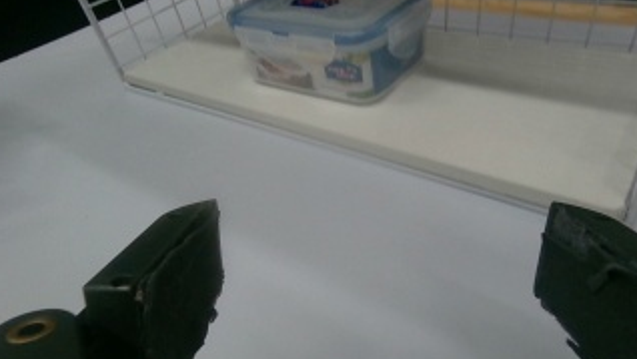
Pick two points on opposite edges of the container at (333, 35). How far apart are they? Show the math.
True size ≈ 12.9 cm
Edges: (232, 33), (424, 43)
Size in the image = sqrt((424 - 232)^2 + (43 - 33)^2) = 192 px
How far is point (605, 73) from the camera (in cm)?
27.0
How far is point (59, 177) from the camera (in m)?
0.298
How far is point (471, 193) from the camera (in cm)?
22.7
